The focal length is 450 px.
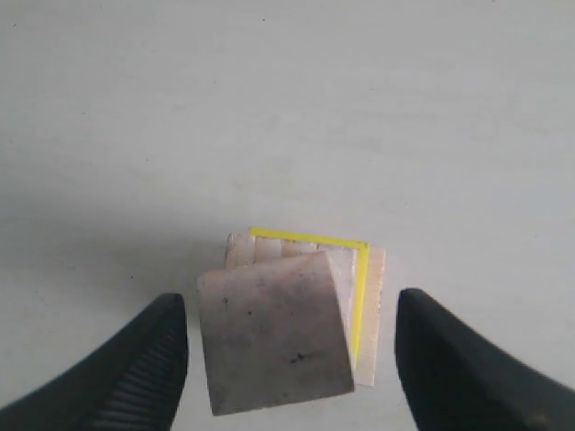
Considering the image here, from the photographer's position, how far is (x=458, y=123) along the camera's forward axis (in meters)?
0.362

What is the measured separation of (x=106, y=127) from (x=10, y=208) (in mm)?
111

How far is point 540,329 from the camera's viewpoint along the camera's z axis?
33.0 cm

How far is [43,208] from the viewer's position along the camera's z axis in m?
0.399

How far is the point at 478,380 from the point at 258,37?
1.234 ft

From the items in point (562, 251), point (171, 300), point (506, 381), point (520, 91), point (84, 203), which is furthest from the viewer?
point (84, 203)

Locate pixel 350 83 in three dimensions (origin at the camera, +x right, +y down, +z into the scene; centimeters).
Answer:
(5.4, -11.1, 38.0)

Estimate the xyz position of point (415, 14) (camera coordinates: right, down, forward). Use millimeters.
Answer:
(109, -172, 383)

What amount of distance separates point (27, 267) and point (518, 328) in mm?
396

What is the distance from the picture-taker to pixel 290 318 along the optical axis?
0.127m

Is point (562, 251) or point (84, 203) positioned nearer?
point (562, 251)

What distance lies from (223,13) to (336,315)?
359 mm

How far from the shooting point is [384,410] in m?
0.336

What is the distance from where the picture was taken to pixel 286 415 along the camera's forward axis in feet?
1.132

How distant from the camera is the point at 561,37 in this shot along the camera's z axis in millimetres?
363

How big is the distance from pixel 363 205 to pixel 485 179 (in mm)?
95

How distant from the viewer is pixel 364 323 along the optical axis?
10.46 inches

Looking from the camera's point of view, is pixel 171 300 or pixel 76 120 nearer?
pixel 171 300

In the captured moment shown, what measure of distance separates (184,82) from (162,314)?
33.6cm

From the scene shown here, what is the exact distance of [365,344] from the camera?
0.265m

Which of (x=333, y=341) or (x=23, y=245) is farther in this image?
(x=23, y=245)

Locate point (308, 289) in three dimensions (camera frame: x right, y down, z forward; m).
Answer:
(0.006, 0.021, 0.128)

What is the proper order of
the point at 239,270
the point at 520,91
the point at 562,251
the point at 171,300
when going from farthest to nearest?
1. the point at 520,91
2. the point at 562,251
3. the point at 239,270
4. the point at 171,300
